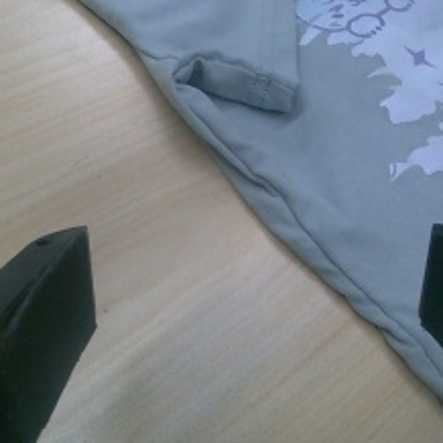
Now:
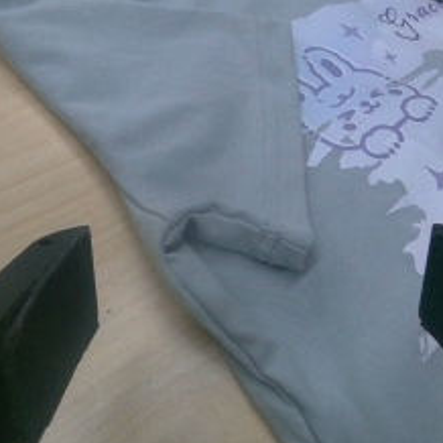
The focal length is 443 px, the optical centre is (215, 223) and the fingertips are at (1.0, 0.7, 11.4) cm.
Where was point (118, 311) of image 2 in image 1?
[138, 141]
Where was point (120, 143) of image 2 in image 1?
[140, 18]
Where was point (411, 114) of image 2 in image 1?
[393, 6]
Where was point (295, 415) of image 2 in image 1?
[279, 202]
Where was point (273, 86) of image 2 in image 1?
out of view
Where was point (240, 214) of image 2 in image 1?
[238, 61]
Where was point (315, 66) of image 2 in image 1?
out of view
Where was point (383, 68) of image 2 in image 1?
out of view
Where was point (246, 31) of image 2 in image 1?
out of view
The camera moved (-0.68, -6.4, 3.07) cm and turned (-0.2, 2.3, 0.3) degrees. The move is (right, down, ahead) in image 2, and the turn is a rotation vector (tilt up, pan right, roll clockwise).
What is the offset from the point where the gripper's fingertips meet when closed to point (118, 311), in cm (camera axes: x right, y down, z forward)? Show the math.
In image 1: (138, 141)
Lens distortion: small
With the camera's turn undone = (138, 141) rotated by (0.2, -2.3, -0.3) degrees = (119, 139)
Shift in y = 139 - 311 = -172 px
Pixels from centre = 139 - 223 = -84 px
Depth = (focal length * move down - pixels from centre * move ahead) / shift = (443 * (-6.4) - (-84) * 3.07) / (-172) = (-2835.2 - (-257.88)) / (-172) = -2577.32 / (-172) = 15.0 cm
Right of the camera = (x - centre x) * depth / focal length = (118 - 215) * 15.0 / 443 = -3.3 cm
Down from the camera = (y - centre y) * depth / focal length = (311 - 223) * 15.0 / 443 = 3.0 cm
Offset = (right, down, depth) - fingertips = (-3.3, 3.0, 15.0) - (1.0, 0.7, 11.4) = (-4.3, 2.3, 3.6) cm
Is that point where the fingertips would close? no
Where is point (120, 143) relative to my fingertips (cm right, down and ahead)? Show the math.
In image 1: (140, 18)
Lens distortion: small
With the camera's turn undone = (140, 18) rotated by (0.2, -2.3, -0.3) degrees = (120, 15)
Shift in y = 15 - 143 = -128 px
Pixels from centre = 15 - 223 = -208 px
Depth = (focal length * move down - pixels from centre * move ahead) / shift = (443 * (-6.4) - (-208) * 3.07) / (-128) = (-2835.2 - (-638.56)) / (-128) = -2196.64 / (-128) = 17.2 cm
Right of the camera = (x - centre x) * depth / focal length = (120 - 215) * 17.2 / 443 = -3.7 cm
Down from the camera = (y - centre y) * depth / focal length = (143 - 223) * 17.2 / 443 = -3.1 cm
Offset = (right, down, depth) - fingertips = (-3.7, -3.1, 17.2) - (1.0, 0.7, 11.4) = (-4.7, -3.8, 5.8) cm
Is that point where the fingertips would close? no
